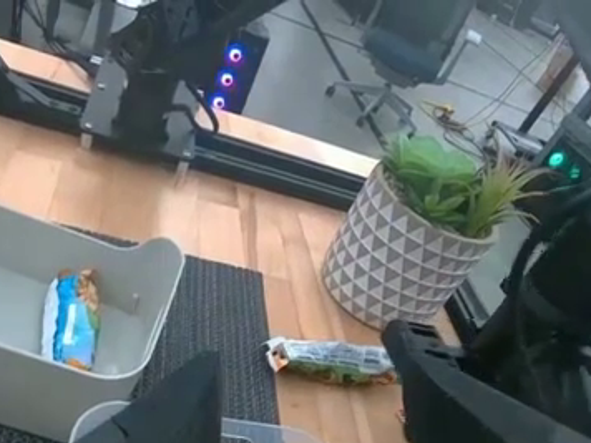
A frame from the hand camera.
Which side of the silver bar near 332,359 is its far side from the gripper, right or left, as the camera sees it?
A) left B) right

B

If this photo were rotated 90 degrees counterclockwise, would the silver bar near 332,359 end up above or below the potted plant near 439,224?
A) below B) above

A

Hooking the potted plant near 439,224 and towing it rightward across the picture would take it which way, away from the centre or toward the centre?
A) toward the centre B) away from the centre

B

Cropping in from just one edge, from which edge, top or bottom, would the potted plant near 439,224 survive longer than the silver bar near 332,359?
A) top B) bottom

B

